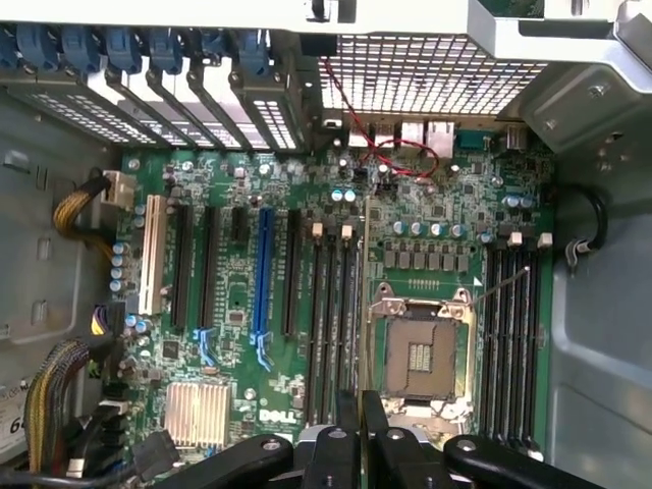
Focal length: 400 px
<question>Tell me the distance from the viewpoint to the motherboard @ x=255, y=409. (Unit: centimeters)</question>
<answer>Roughly 29.2 centimeters.</answer>
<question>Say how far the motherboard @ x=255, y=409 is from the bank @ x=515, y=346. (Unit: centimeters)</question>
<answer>Around 19.2 centimeters, point to point.</answer>
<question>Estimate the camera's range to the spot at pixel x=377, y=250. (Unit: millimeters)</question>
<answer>About 293 millimeters.</answer>
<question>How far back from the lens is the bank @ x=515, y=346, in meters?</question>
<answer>I'd say 0.280 meters.</answer>
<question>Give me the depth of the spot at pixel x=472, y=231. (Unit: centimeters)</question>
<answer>Roughly 29.0 centimeters.</answer>
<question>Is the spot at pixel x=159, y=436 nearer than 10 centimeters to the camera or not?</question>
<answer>no</answer>
